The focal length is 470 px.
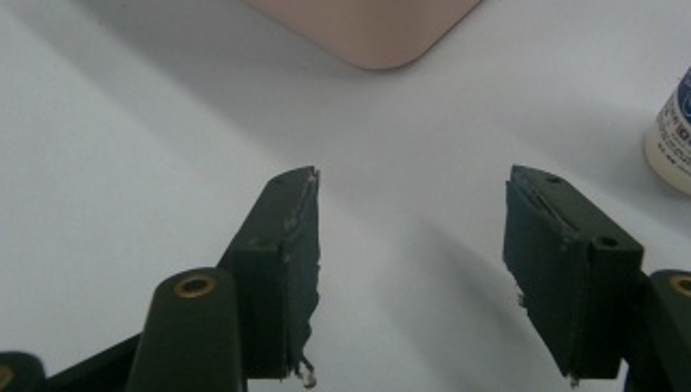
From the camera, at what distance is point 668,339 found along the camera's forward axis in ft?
0.19

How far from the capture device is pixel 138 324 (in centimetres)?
13.1

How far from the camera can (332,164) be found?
149mm

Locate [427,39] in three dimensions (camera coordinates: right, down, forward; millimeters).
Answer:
(28, -53, 156)

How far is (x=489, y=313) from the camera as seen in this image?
12.0 cm

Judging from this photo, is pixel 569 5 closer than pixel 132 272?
No

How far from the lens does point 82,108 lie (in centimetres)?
17.6

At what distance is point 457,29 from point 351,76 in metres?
0.04

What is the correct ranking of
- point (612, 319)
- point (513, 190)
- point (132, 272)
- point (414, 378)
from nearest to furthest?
point (612, 319) < point (513, 190) < point (414, 378) < point (132, 272)

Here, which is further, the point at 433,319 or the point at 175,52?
the point at 175,52

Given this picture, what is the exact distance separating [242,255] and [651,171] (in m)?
0.12

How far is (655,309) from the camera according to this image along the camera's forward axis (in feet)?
0.20

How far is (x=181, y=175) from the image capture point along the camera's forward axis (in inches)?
6.10

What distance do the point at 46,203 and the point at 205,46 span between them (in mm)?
79

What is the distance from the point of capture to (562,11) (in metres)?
0.17

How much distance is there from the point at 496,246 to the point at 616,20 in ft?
0.34

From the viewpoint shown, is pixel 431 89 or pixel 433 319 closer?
pixel 433 319

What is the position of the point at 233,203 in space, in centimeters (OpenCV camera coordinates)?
(-3.4, 0.2, 14.7)

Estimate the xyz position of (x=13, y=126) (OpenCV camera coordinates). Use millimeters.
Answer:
(-121, -26, 176)

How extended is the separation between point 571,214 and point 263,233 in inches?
1.95

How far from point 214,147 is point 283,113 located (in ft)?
0.08

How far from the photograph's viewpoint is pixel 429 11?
0.482 feet

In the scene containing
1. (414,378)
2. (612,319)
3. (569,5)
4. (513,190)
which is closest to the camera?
(612,319)
